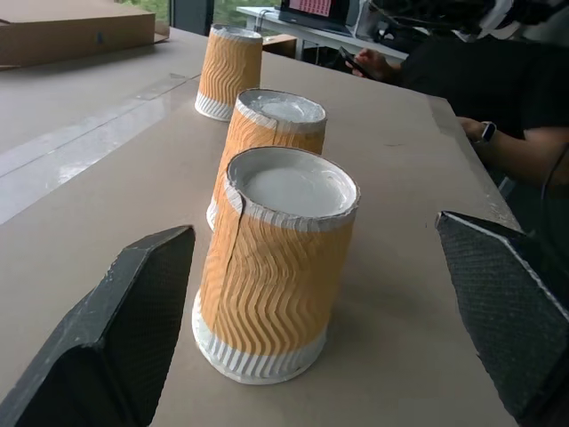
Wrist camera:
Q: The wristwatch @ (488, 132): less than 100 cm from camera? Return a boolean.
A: True
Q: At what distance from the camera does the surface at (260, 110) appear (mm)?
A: 183 mm.
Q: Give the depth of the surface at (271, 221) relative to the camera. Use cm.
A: 11.5 cm.
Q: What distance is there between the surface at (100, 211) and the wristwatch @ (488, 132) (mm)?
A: 690 mm.
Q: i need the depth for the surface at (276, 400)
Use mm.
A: 142 mm.
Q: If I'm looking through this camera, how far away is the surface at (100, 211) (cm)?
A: 21.0 cm.
